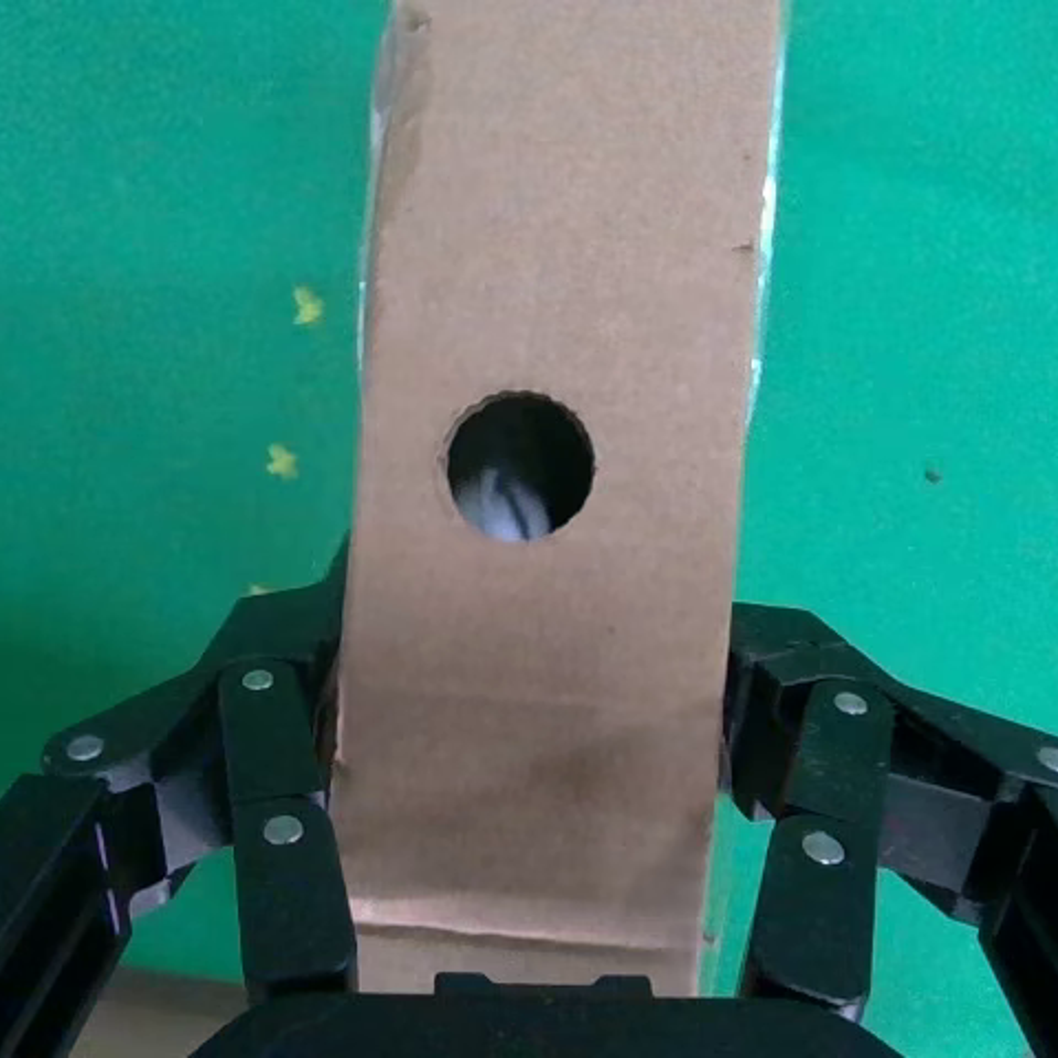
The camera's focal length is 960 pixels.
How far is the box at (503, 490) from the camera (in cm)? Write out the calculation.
Actual size ≈ 4.7 cm
Endpoints: (358, 481), (739, 505)
Size in pixels = √((739 - 358)² + (505 - 481)²) = 382 px
Distance from the camera = focal length · actual size / size in pixels = 960 · 4.7 / 382 = 11.8 cm
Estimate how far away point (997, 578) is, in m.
0.400
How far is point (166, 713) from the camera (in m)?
0.112
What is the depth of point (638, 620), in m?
0.118
